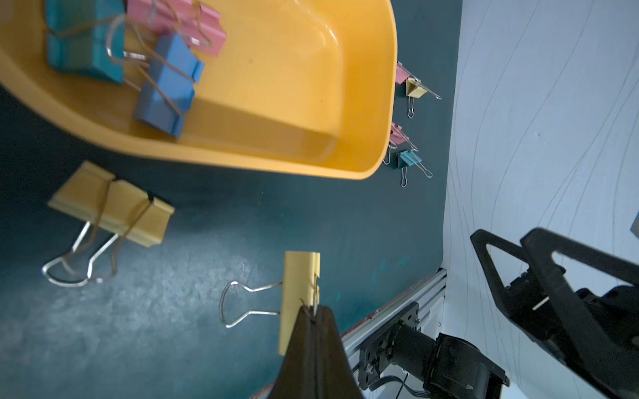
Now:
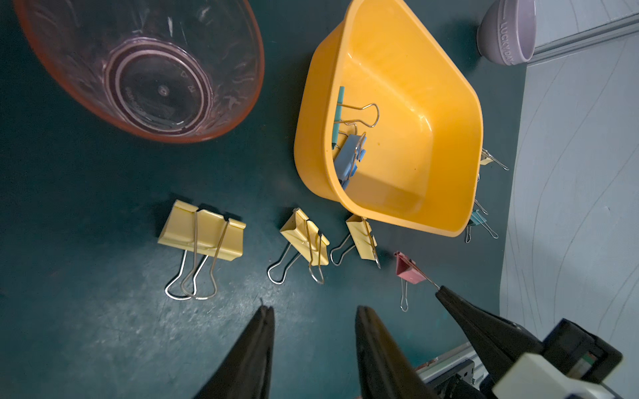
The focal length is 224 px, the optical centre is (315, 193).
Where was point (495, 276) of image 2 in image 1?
[438, 217]
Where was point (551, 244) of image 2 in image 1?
[488, 177]
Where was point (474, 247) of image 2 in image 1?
[412, 190]
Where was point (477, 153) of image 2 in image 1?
[390, 68]
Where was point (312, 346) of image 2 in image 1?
[182, 351]
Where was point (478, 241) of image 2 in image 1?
[416, 183]
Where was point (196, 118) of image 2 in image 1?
out of view
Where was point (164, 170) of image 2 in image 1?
out of view
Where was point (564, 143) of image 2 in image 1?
[500, 69]
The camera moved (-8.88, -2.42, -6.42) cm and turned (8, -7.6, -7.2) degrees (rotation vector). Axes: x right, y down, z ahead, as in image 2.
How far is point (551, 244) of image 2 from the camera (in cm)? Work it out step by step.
Match in image 1: (488, 177)
Lens distortion: small
Without the rotation = (488, 177) rotated by (-8, 7.6, 7.2) degrees = (541, 235)
Shift in x = 541 − 551 = -10 px
Pixels from centre = 541 − 315 = 226 px
Depth = (focal length × move right − pixels from centre × move ahead) / shift = (224 × (-8.88) − 226 × (-6.42)) / (-10) = (-1989.12 − (-1450.92)) / (-10) = -538.2 / (-10) = 53.8 cm
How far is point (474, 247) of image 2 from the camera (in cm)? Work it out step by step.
Match in image 1: (412, 190)
Lens distortion: small
Without the rotation = (412, 190) rotated by (-8, 7.6, 7.2) degrees = (449, 238)
Shift in x = 449 − 474 = -25 px
Pixels from centre = 449 − 315 = 134 px
Depth = (focal length × move right − pixels from centre × move ahead) / shift = (224 × (-8.88) − 134 × (-6.42)) / (-25) = (-1989.12 − (-860.28)) / (-25) = -1128.84 / (-25) = 45.2 cm
